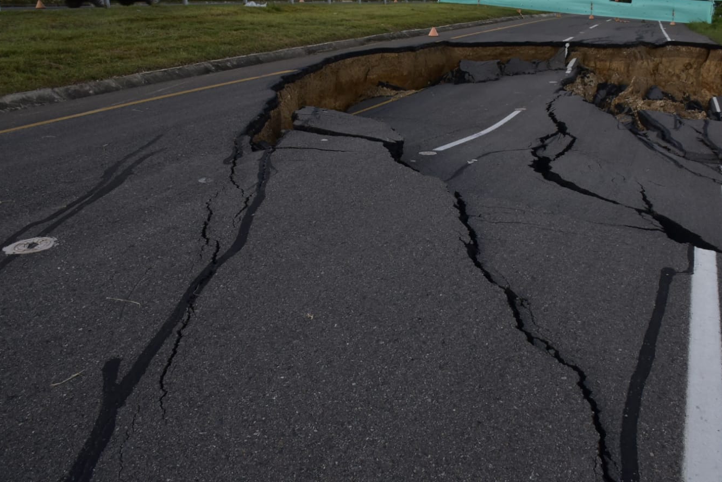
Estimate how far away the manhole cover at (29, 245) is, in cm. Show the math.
Opposite edges: (2, 250), (57, 240)
Physical size ≈ 38.1 cm
Size in pixels = √((57 - 2)² + (250 - 240)²) = 56 px
Focal length ≈ 590 px
Distance = focal length × physical size / size in pixels = 590 × 38.1 / 56 = 401.4 cm
